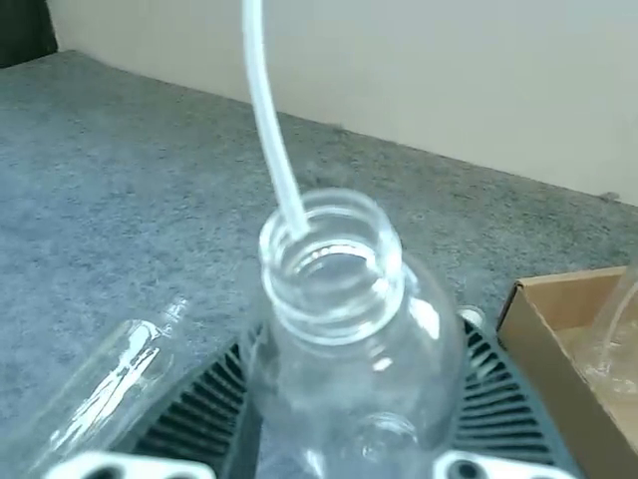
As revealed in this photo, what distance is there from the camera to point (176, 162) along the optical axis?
16.18 inches

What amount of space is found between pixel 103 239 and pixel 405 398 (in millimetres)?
283

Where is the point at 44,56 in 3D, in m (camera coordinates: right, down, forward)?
(-0.402, -0.259, 0.631)

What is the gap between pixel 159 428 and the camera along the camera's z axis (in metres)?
0.083

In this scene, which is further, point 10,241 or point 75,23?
point 75,23

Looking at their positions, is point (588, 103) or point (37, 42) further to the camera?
point (37, 42)

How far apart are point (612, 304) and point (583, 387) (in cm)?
6.5

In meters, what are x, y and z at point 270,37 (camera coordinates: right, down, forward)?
(-0.064, -0.216, 0.480)

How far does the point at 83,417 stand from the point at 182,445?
0.520ft

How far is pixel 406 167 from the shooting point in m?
0.429

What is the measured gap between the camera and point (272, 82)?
0.507 m

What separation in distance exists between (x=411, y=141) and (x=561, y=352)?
0.301 meters

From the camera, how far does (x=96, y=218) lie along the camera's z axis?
33.5cm

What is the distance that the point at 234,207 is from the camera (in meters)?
0.357

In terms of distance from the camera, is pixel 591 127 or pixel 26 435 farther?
pixel 591 127

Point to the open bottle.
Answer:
(349,340)

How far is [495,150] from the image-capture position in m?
0.428

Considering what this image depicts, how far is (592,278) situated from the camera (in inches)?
9.59
